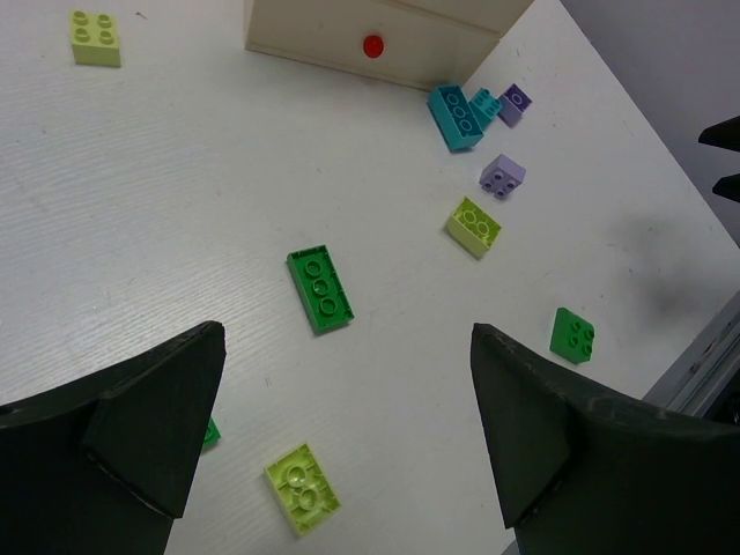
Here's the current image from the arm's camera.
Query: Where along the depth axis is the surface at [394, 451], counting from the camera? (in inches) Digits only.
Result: 13.4
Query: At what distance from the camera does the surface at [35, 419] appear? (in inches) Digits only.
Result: 2.8
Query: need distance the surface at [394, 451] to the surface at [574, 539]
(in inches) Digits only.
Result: 10.8
